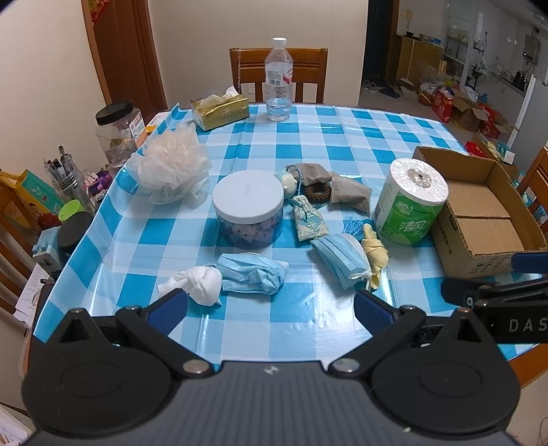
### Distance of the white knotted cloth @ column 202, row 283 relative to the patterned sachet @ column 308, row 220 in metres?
0.178

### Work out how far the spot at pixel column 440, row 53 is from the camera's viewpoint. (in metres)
2.410

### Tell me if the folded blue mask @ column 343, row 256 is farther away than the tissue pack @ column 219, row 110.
Nope

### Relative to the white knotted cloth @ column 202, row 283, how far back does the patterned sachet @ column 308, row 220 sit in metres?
0.090

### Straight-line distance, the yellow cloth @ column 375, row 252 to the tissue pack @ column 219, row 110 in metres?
0.490

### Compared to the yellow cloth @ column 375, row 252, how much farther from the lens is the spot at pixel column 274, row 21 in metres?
1.163

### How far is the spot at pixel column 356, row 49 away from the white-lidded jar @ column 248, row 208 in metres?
2.080

